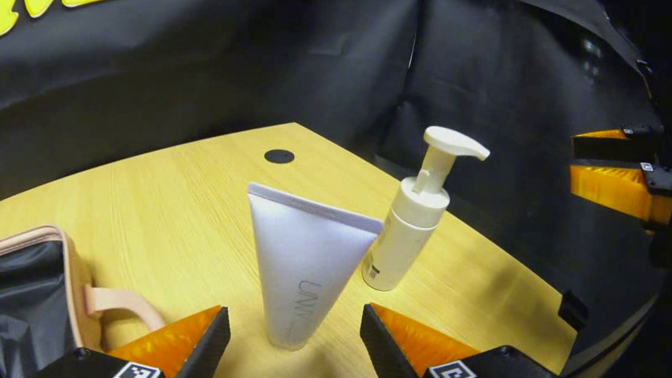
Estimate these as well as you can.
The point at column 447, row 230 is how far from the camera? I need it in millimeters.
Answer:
Around 363 mm.
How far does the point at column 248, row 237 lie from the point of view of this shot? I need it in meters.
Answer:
The camera is 0.285 m from the point at column 248, row 237.
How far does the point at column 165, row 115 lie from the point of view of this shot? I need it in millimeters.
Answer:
That's 360 mm.
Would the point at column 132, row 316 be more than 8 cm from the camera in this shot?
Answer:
yes
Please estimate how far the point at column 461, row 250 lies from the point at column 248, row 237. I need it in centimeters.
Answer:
I get 28.4 cm.
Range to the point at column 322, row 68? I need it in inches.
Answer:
20.6 in, roughly.
